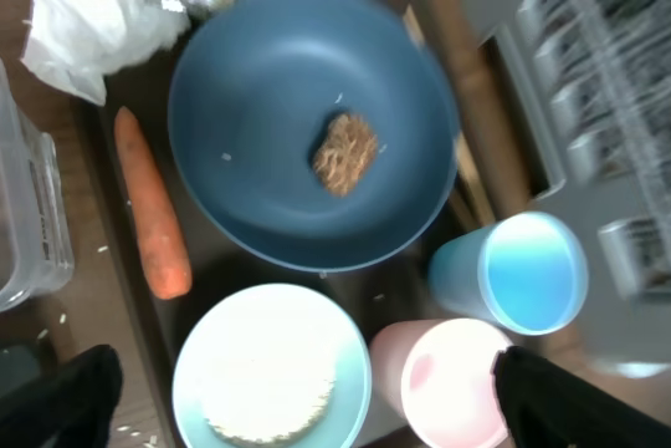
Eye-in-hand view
Query: A crop window starts centred on the image; to bring it closer to the tissue, should it slide left or right?
Result: Left
Query: To tow the tissue closer to the centre of the photo, which side of it should the rope be tied to, left or right?
Result: Right
Query: If this photo were rotated 180 degrees, which would then sit nearer the bottom edge, the tissue or the carrot?
Result: The tissue
Query: To set a sponge in the opposite half of the image from the carrot, should the robot put it in the right or left half?
Result: Right
